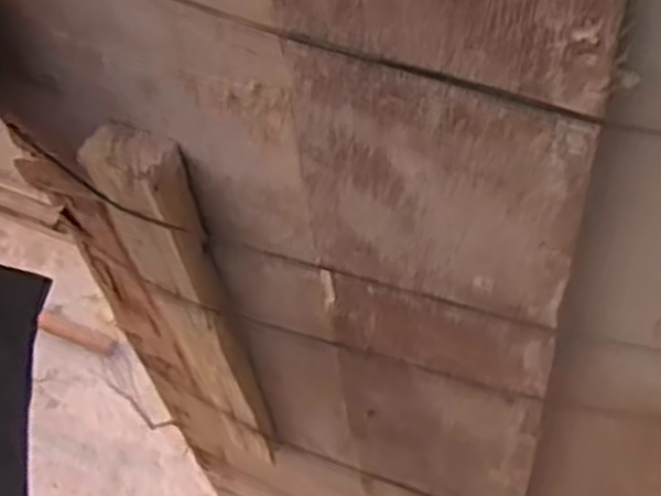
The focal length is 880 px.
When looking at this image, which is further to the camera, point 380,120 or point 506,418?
point 506,418

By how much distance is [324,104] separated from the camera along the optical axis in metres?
0.28

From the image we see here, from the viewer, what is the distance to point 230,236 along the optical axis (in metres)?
0.41

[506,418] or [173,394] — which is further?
[173,394]

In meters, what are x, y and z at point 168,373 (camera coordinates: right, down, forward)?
(-0.109, 0.084, 0.592)

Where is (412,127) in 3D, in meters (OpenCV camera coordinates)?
(0.025, -0.037, 0.269)

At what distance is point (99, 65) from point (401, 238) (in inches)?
5.26

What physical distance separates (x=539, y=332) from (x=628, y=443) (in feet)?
0.35

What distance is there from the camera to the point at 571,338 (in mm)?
349

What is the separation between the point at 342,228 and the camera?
33.0 cm

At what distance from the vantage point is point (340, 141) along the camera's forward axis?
28.9 centimetres

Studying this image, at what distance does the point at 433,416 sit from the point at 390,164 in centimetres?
18.4

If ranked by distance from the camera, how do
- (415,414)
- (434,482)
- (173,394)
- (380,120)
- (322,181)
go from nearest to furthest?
1. (380,120)
2. (322,181)
3. (415,414)
4. (434,482)
5. (173,394)

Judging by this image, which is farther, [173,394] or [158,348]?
[173,394]

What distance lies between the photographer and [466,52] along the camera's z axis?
0.775ft

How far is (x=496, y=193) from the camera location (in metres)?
0.28

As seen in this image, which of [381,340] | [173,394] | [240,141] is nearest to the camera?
[240,141]

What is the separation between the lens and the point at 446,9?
22.7 centimetres

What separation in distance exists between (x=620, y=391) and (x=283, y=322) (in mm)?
166

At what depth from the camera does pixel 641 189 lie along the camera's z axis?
0.27 meters

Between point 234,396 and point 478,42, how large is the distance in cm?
34.7

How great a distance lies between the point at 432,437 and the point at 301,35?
25.5cm

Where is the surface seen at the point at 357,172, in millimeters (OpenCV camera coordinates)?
(9, -26, 298)
